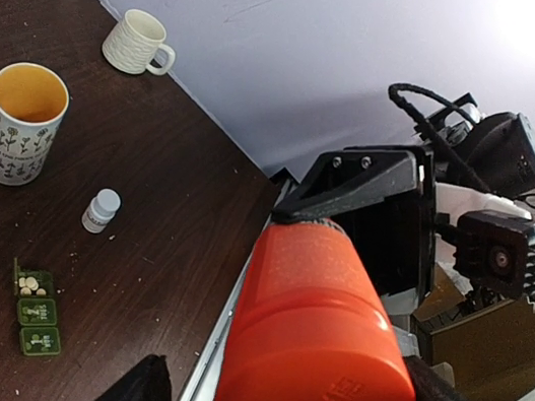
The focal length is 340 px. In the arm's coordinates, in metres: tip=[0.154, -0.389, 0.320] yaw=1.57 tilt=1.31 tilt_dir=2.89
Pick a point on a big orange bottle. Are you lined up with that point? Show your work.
Big orange bottle: pixel (314, 364)
Spot straight below the gripper: (282, 377)
Gap right in the image ~ -0.016 m (measured parallel to the ground, though from here the point appears right of the landing spot)
Gap up in the image ~ -0.006 m (measured parallel to the ground, though from here the point appears above the landing spot)
Image right, in the arm's axes = (cos(yaw), sin(yaw)) = (cos(1.57), sin(1.57)) = (0.001, 1.000)
Image up, in the arm's axes = (-sin(yaw), cos(yaw)) = (-1.000, 0.001)
Move = gap right * image right + gap up * image up = -0.016 * (0.001, 1.000) + (-0.006) * (-1.000, 0.001) = (0.006, -0.016) m
New position = tip + move = (0.154, -0.389) + (0.006, -0.016) = (0.160, -0.405) m
Length of the move = sqrt(0.006**2 + (-0.016)**2) = 0.017 m
Lined up (within 0.02 m)? 0.017 < 0.02, so yes
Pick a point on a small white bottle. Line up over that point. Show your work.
Small white bottle: pixel (104, 205)
Spot straight below the gripper: (282, 377)
Gap right in the image ~ -0.044 m
Gap up in the image ~ 0.213 m
Image right, in the arm's axes = (cos(yaw), sin(yaw)) = (cos(1.57), sin(1.57)) = (0.001, 1.000)
Image up, in the arm's axes = (-sin(yaw), cos(yaw)) = (-1.000, 0.001)
Move = gap right * image right + gap up * image up = -0.044 * (0.001, 1.000) + 0.213 * (-1.000, 0.001) = (-0.213, -0.044) m
New position = tip + move = (0.154, -0.389) + (-0.213, -0.044) = (-0.059, -0.433) m
Length of the move = sqrt((-0.213)**2 + (-0.044)**2) = 0.217 m
Lined up before the move (within 0.02 m)? 0.217 >= 0.02, so no
